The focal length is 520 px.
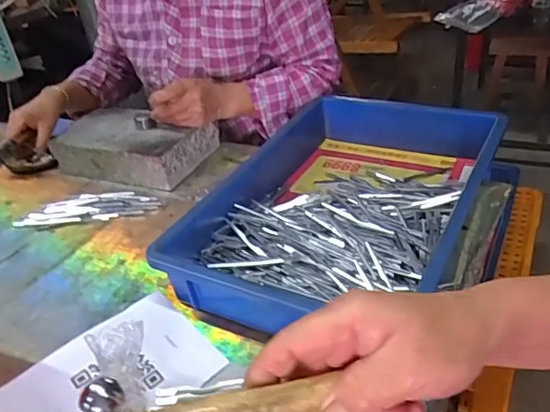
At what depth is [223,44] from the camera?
2.761 ft

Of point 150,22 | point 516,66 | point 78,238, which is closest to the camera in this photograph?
point 78,238

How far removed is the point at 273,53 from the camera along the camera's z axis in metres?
0.880

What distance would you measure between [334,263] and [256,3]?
457 millimetres

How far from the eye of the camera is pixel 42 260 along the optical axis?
2.197ft

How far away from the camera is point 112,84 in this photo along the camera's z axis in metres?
1.029

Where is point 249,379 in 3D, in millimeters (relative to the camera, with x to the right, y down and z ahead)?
(-12, 81, 241)

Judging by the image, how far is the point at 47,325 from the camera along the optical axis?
0.584 m

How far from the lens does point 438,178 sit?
69.9cm

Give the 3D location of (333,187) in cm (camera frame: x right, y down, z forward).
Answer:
(8.0, -2.6, 70.8)

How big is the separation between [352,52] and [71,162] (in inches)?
50.20

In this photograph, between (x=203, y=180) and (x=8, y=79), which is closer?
(x=203, y=180)

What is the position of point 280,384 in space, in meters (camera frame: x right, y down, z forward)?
(0.003, 0.084, 0.242)

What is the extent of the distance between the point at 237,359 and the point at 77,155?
472 millimetres

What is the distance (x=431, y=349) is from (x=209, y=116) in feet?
2.115

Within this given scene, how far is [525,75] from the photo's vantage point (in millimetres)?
1817

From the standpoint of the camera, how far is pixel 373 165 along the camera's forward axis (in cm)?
75.1

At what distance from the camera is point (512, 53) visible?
173.0 centimetres

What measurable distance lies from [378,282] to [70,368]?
1.051 feet

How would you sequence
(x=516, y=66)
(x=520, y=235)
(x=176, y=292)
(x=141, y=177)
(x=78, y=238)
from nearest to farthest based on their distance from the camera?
(x=176, y=292), (x=78, y=238), (x=141, y=177), (x=520, y=235), (x=516, y=66)

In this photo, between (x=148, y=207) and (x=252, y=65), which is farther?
(x=252, y=65)

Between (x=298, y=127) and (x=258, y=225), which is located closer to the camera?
(x=258, y=225)

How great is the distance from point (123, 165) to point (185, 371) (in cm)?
39.0
